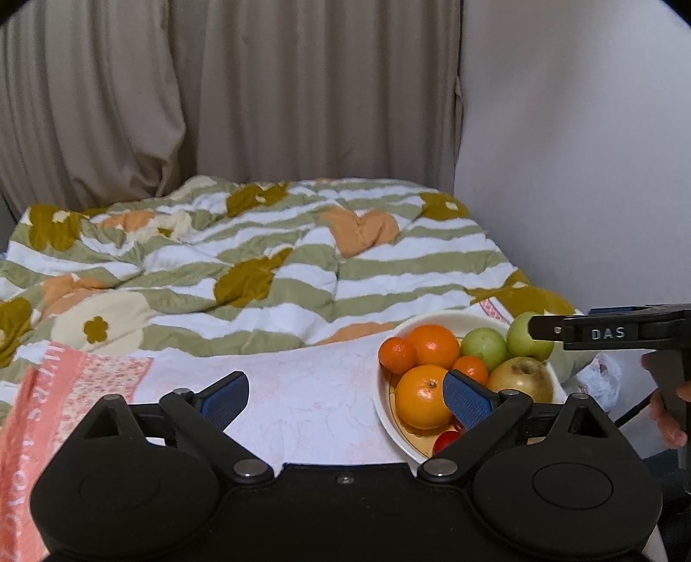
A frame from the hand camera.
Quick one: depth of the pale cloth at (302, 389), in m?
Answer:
Looks like 0.316 meters.
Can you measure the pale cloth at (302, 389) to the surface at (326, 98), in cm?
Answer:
About 116.2 centimeters, straight-line.
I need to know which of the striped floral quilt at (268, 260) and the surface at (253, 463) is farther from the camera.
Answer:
The more distant is the striped floral quilt at (268, 260).
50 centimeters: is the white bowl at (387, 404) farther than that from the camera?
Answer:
No.
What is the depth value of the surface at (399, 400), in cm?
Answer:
Somewhere near 26.9 centimeters.
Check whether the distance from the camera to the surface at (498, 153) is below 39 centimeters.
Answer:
No.
